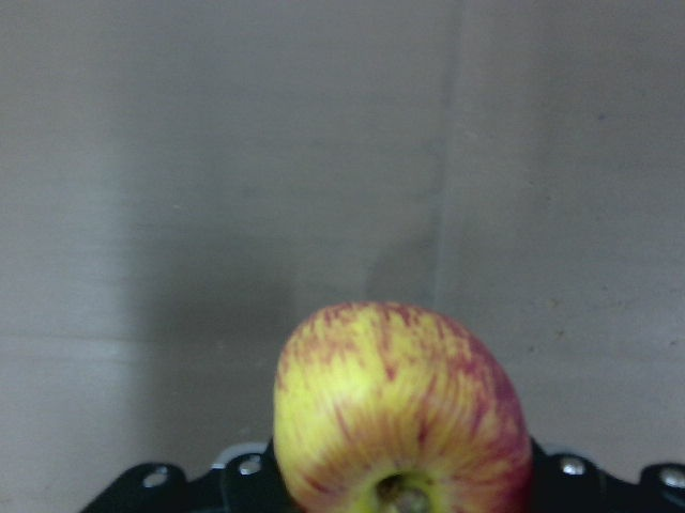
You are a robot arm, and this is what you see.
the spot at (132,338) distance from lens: 0.226 m
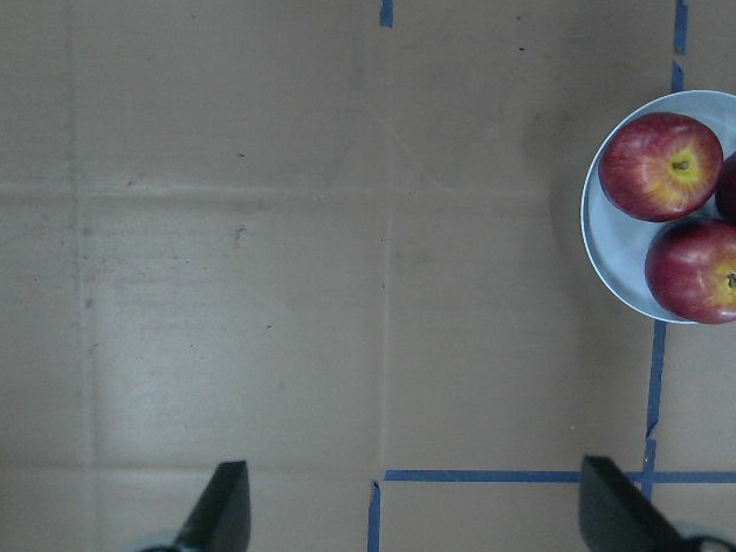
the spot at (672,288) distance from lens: 0.395 m
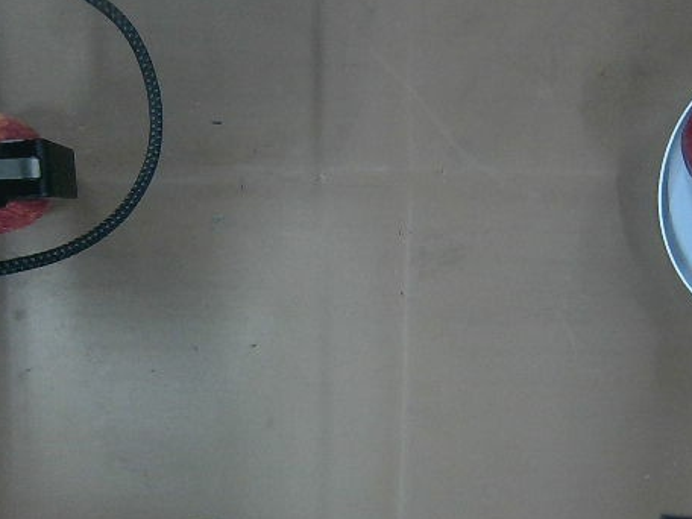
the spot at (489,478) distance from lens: 0.454 m
